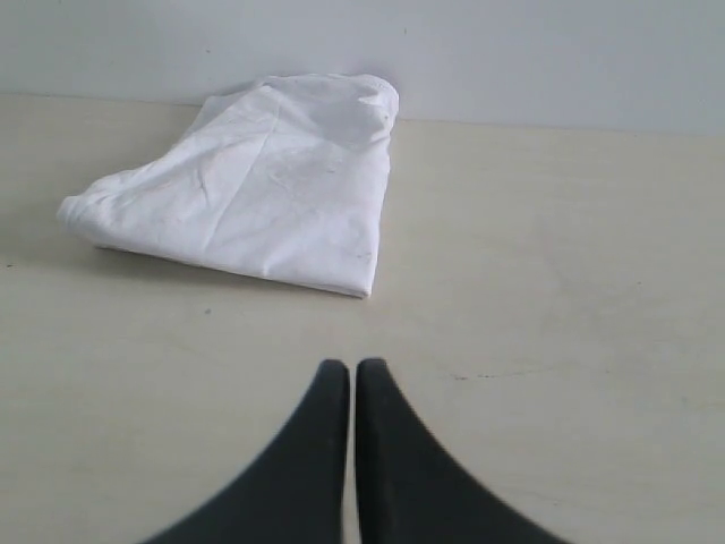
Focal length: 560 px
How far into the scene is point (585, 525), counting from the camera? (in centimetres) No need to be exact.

roughly 27 centimetres

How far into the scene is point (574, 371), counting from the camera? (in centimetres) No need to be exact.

roughly 35 centimetres

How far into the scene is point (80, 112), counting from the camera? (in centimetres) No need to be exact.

roughly 65 centimetres

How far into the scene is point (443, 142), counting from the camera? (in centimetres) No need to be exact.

roughly 61 centimetres

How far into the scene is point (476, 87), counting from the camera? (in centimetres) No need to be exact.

roughly 62 centimetres

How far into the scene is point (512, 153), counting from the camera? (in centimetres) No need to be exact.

roughly 59 centimetres

